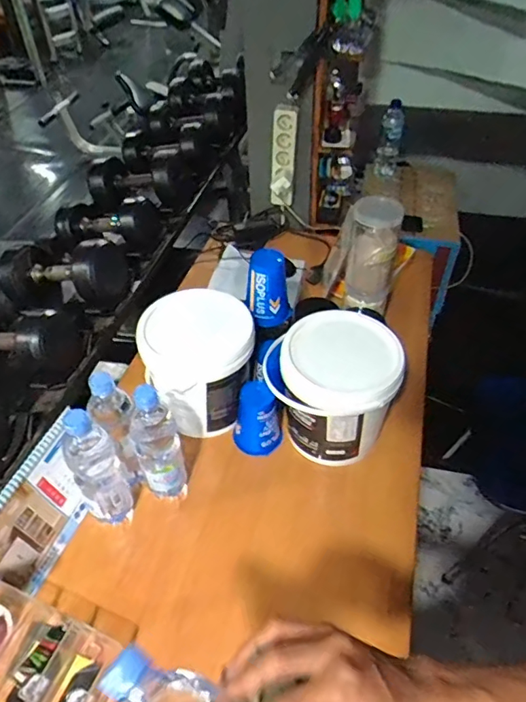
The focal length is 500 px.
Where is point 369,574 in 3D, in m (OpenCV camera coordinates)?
(0.158, 0.332, 0.749)

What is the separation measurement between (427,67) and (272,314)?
149.2cm

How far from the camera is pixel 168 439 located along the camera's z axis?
780 millimetres

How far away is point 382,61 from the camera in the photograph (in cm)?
210.5

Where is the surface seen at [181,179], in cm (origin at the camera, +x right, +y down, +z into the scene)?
(-24.1, -50.5, 148.3)

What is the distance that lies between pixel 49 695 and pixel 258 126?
1371 millimetres

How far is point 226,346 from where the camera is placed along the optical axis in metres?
0.823

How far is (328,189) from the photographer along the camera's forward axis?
64.16 inches

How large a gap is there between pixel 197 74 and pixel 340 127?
1231 millimetres

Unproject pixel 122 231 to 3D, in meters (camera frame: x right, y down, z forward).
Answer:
(-0.355, -0.302, 1.275)

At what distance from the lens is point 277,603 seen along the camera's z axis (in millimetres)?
724

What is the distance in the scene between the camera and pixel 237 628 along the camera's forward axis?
701mm

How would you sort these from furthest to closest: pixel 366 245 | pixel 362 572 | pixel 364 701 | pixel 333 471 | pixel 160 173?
pixel 160 173 → pixel 366 245 → pixel 333 471 → pixel 362 572 → pixel 364 701

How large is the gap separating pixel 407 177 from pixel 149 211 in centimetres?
113.7

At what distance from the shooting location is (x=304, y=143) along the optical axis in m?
1.446

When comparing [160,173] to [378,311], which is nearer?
[378,311]

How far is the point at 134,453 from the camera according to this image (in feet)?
2.583

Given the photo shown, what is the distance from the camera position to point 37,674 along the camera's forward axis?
0.654 meters

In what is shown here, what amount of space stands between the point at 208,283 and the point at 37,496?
0.774 meters

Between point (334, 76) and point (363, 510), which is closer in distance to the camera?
point (363, 510)

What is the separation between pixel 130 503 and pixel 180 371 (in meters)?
0.233

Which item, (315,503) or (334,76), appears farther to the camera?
(334,76)

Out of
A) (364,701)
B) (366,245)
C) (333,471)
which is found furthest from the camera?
(366,245)
